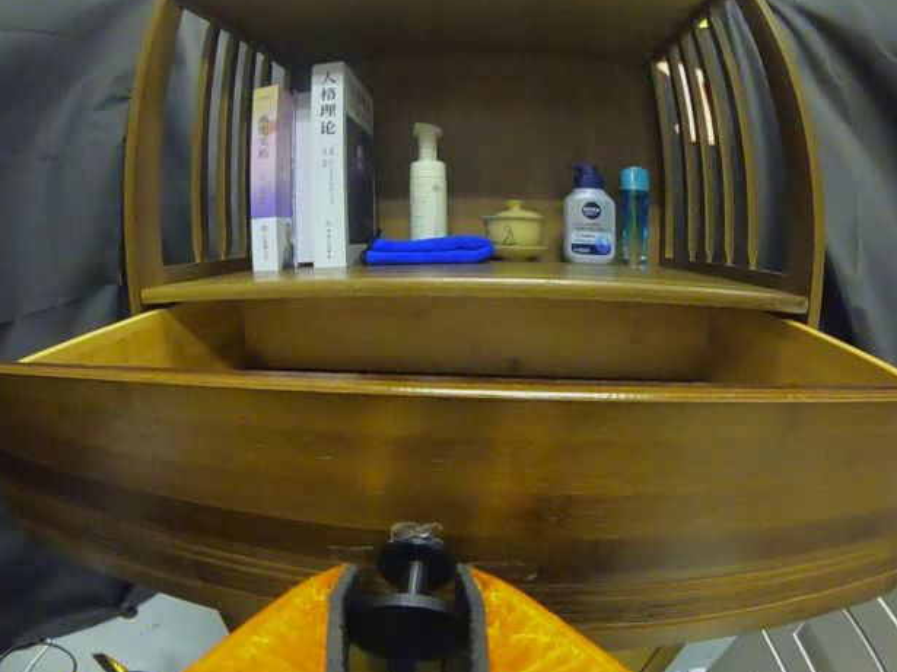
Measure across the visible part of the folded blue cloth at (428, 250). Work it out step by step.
Real size ≈ 13.4 cm
Endpoints: (365, 253), (493, 248)
Apparent size = √((493 - 365)² + (253 - 248)²) = 128 px
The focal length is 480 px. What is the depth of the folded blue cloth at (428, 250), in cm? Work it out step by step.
Depth = focal length × real size / apparent size = 480 × 13.4 / 128 = 50.2 cm
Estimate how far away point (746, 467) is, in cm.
13.2
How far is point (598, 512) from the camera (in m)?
0.144
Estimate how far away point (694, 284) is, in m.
0.298
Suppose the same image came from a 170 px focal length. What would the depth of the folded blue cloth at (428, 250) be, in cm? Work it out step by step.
Depth = focal length × real size / apparent size = 170 × 13.4 / 128 = 17.8 cm
